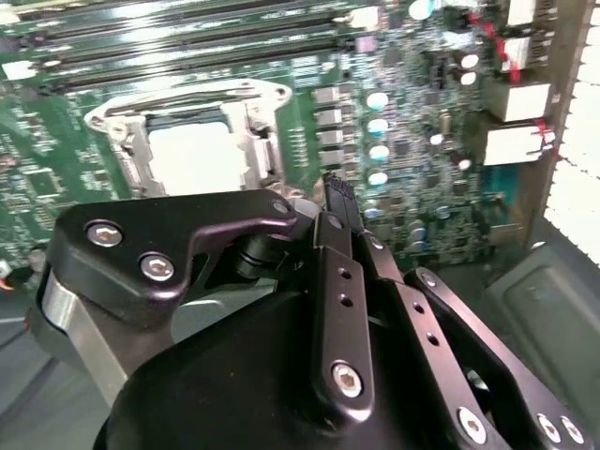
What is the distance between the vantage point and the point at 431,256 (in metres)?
0.229

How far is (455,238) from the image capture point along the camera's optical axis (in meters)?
0.223

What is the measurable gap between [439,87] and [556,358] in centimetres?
12.4

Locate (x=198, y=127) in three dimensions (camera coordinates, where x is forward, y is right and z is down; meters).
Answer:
(0.180, -0.049, -0.046)

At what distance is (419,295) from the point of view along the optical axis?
10.4 centimetres

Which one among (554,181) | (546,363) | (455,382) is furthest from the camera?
(554,181)

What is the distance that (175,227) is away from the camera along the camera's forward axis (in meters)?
0.086

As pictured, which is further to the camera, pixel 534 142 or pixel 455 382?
pixel 534 142

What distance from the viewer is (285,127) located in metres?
0.186

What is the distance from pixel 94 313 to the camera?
71 millimetres

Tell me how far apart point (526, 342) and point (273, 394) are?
5.19 inches

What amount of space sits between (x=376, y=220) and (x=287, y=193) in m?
0.053

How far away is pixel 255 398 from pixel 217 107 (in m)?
0.146

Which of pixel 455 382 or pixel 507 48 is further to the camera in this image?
pixel 507 48

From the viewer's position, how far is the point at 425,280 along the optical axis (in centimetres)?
12.0

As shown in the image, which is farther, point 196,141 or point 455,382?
point 196,141

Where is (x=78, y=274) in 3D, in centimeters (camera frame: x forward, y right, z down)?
(6.9, -4.2, 1.0)

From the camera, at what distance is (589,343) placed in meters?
0.132

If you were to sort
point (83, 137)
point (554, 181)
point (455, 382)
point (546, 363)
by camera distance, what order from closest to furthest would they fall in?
point (455, 382) → point (546, 363) → point (554, 181) → point (83, 137)

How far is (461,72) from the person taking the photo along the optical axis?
0.539ft

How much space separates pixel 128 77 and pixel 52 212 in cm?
9.9

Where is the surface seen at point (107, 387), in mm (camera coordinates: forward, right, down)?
(68, -35, 31)

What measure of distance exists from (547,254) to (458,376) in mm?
119
